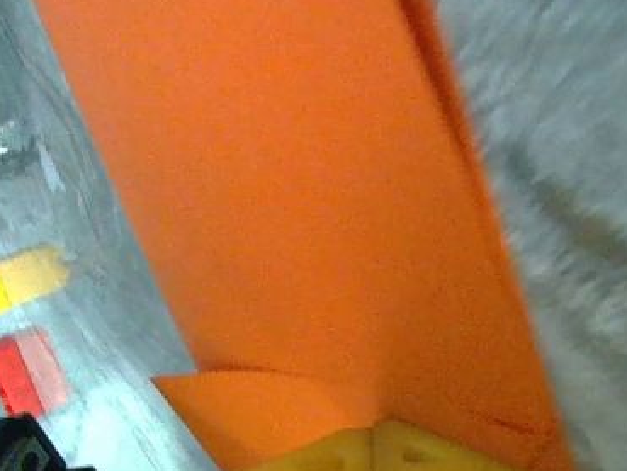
Quick one: depth of the point at (106, 192) (cm)? Just the number. Answer: 17.4
Quick one: depth of the point at (187, 158) (cm)? Just the number. Answer: 11.6
Quick one: depth of the point at (508, 442) (cm)? Just the number. Answer: 7.4
Quick one: depth of the point at (68, 364) (cm)? Just the number. Answer: 34.1
Quick one: depth of the point at (405, 325) (cm)? Just the number. Answer: 8.2
Quick one: depth of the point at (388, 62) (cm)? Just the number. Answer: 6.7
What is the depth value of the point at (172, 352) (cm)? Just the number. Answer: 17.7
